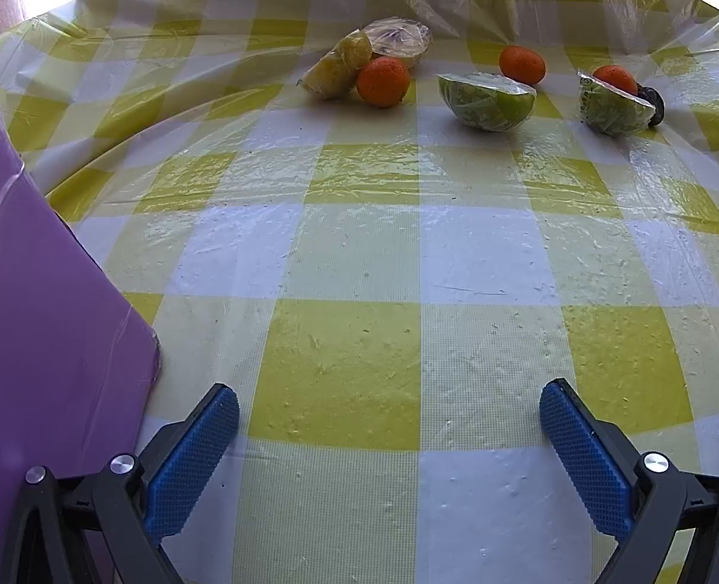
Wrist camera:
| depth of the spot at <627, 270> | 0.138m |
| camera range to the spot at <246, 44> | 0.287m |
| true distance the spot at <503, 374> to the spot at <216, 367> | 0.105m |
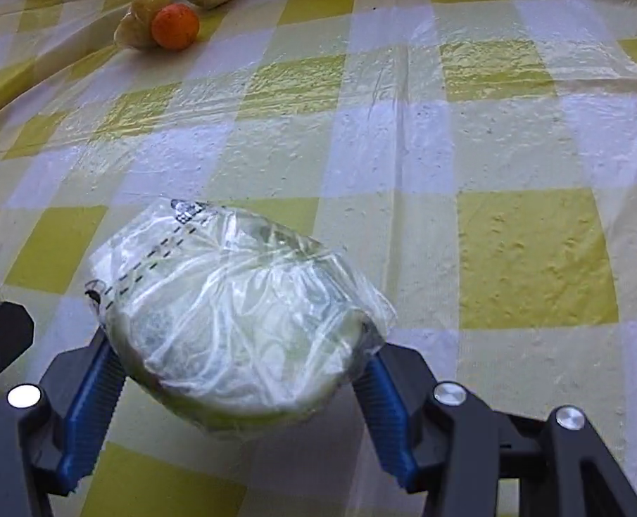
| depth of the spot at <269, 419> | 0.083m |
| camera range to the spot at <590, 266> | 0.130m |
| true distance the spot at <590, 266> to the spot at <279, 449> | 0.118m |
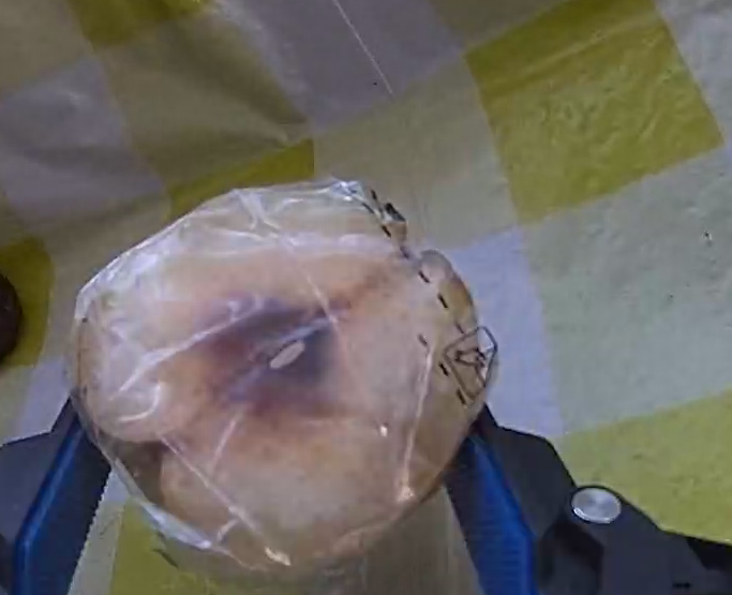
| depth of the spot at <332, 534> | 0.091m |
| camera range to the spot at <218, 41> | 0.194m |
| true distance the spot at <166, 134> to the spot at <693, 102> | 0.165m |
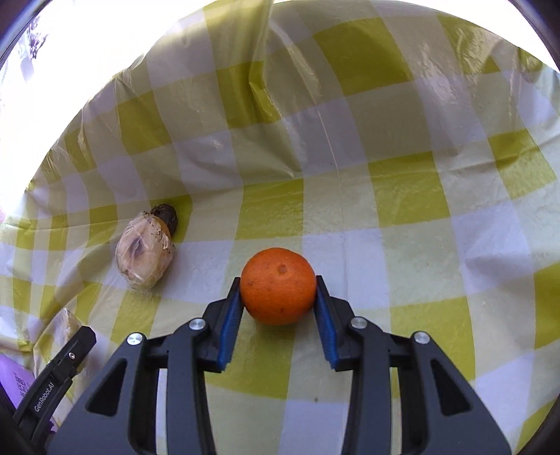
| depth of the spot at <448, 244> | 0.112m |
| camera range to the spot at <152, 114> | 0.147m |
| true distance the spot at <152, 114> to the spot at <120, 247> | 0.128m |
